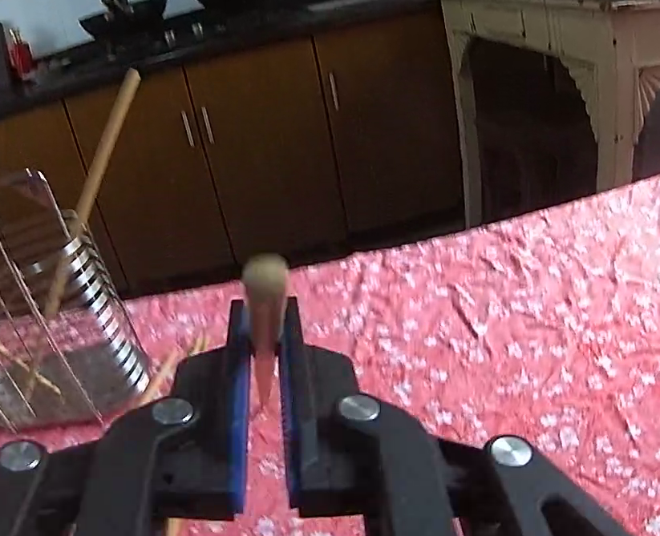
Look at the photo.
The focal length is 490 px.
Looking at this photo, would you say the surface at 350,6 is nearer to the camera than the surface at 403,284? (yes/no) no
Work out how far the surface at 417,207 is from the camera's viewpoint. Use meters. Estimated at 1.63 m.
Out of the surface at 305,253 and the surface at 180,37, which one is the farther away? The surface at 305,253 is the farther one.
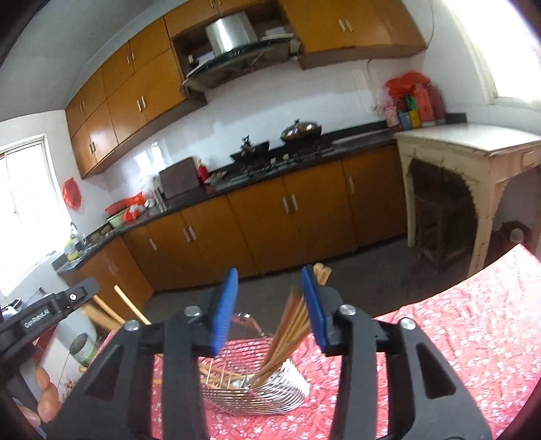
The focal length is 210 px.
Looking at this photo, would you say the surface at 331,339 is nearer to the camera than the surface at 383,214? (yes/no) yes
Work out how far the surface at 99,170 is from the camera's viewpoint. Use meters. Estimated at 1.75 m.
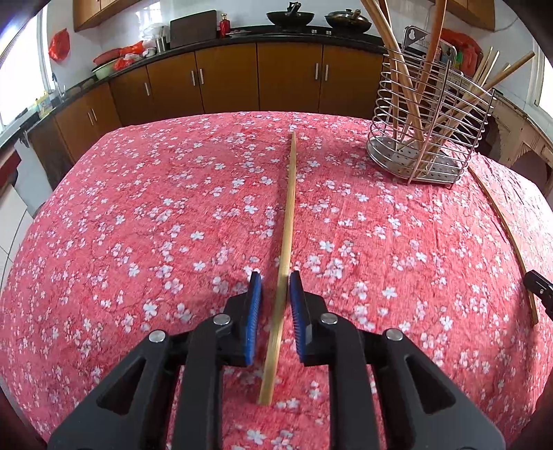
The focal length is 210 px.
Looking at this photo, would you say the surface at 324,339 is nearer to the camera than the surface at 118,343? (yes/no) yes
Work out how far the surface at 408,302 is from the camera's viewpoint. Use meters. Estimated at 0.12 m.
